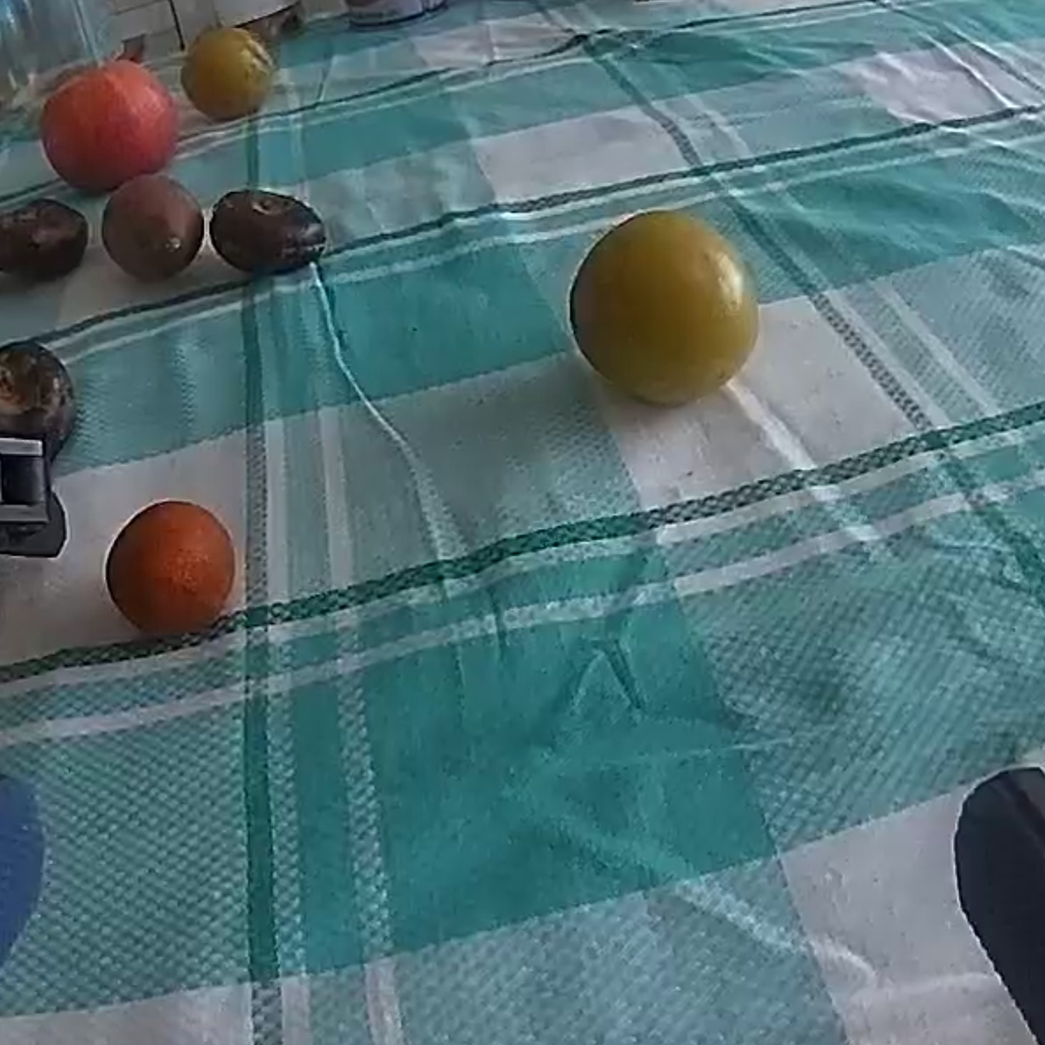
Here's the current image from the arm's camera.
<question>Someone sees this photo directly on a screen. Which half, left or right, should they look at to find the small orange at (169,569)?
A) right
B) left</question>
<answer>B</answer>
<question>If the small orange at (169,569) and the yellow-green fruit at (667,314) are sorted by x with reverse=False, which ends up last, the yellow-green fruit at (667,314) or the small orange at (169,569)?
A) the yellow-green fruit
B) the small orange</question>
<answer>A</answer>
